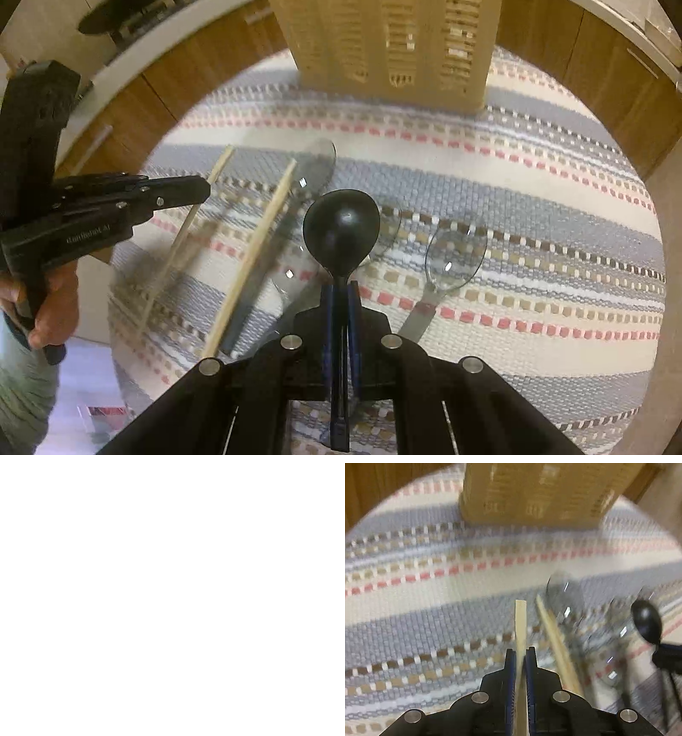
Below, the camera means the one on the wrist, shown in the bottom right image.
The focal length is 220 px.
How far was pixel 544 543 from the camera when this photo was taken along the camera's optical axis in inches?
8.95

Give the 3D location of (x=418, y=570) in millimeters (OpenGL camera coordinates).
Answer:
(-83, 25, -174)

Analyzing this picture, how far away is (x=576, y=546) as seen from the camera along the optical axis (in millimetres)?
241

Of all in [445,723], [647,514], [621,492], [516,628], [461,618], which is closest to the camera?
[445,723]

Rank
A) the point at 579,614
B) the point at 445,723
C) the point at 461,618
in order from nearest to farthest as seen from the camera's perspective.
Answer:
the point at 445,723 → the point at 461,618 → the point at 579,614

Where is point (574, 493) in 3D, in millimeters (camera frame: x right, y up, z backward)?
(64, 113, -203)

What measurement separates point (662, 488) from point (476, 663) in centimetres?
117.3

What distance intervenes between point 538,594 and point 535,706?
0.426 feet

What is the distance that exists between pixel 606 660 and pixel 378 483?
0.632 m

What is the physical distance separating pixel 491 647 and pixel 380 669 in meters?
0.087

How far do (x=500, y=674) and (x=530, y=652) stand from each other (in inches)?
0.96

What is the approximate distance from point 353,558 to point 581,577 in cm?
23.0

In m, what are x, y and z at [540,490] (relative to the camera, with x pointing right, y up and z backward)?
(0.026, 0.107, -0.191)

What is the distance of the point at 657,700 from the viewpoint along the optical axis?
6.72 inches

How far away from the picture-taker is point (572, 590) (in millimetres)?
207

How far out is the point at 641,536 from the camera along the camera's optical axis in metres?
0.304

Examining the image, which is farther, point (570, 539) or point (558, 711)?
point (570, 539)

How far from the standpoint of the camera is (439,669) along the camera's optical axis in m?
0.143

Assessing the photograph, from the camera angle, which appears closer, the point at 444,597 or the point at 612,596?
the point at 444,597

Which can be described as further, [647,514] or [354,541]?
[647,514]

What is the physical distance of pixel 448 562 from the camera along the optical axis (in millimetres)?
186

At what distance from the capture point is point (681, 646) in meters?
0.140

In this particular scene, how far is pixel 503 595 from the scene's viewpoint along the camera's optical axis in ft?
0.605
